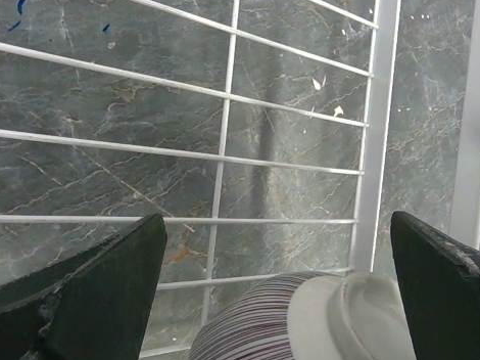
**Question:** Before grasping the striped bowl at (314,343), does the gripper need to go left? (yes/no)
**Answer:** no

